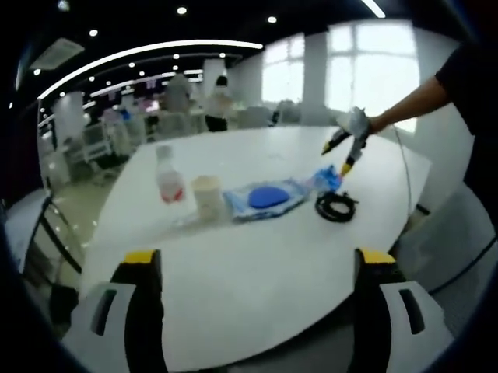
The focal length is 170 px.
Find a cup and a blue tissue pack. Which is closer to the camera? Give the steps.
Cup: pixel (206, 186), depth ≈ 31.9 cm
Blue tissue pack: pixel (251, 202), depth ≈ 39.2 cm
Comparison: 31.9 < 39.2
Answer: cup
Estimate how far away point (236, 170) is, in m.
0.58
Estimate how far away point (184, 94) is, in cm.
214.9
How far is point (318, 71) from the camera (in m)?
2.50
